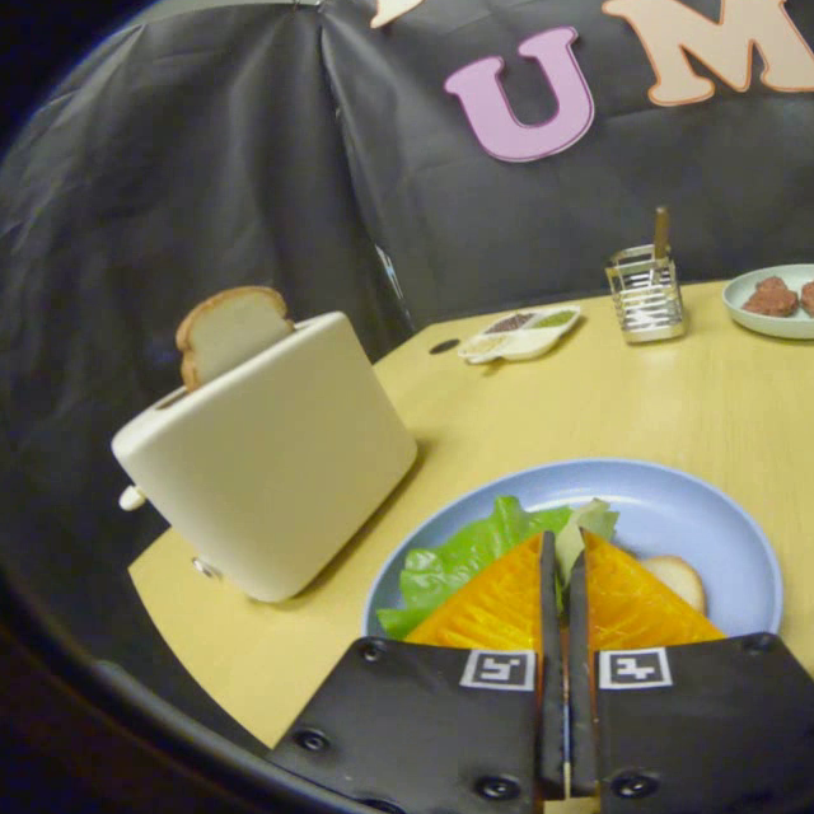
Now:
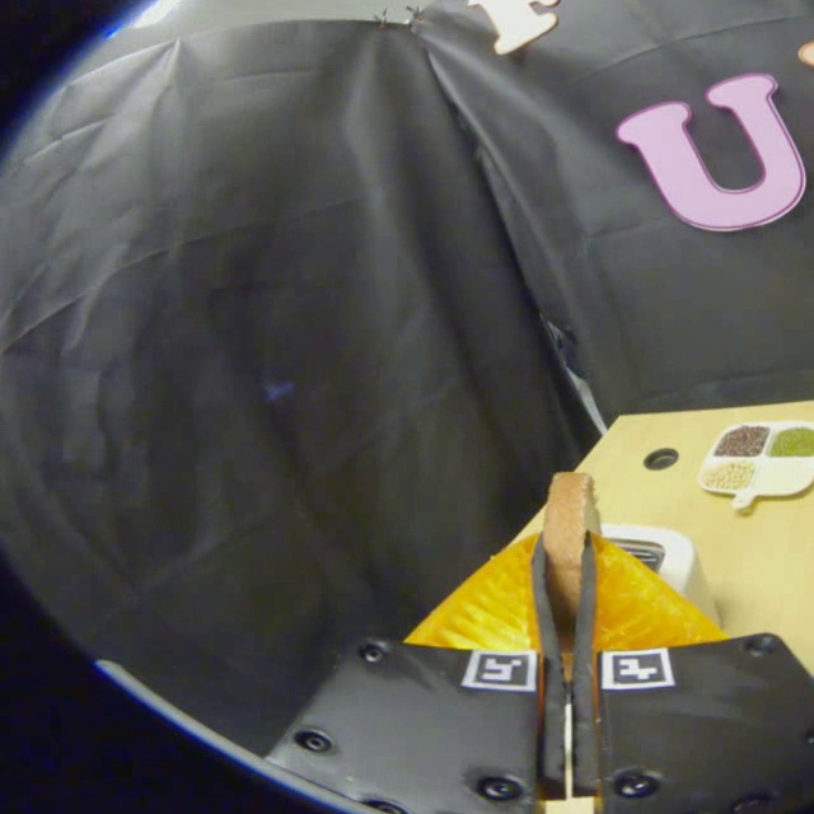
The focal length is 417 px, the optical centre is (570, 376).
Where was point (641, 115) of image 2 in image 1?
[465, 69]
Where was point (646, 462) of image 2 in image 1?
[432, 350]
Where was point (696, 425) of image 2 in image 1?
[482, 321]
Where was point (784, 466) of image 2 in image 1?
[532, 334]
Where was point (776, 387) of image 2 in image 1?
[563, 292]
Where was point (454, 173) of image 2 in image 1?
[309, 125]
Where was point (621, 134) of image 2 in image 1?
[447, 86]
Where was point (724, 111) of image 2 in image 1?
[530, 60]
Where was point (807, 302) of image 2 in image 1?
[593, 216]
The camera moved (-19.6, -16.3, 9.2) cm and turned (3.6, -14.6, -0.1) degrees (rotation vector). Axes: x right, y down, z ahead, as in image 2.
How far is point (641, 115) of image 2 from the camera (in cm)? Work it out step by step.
Same point in image 1: (465, 69)
Lens distortion: too large to triangulate
Depth ≈ 67.1 cm
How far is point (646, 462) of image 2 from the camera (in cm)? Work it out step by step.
Same point in image 1: (432, 350)
Lens distortion: too large to triangulate
Depth ≈ 66.4 cm
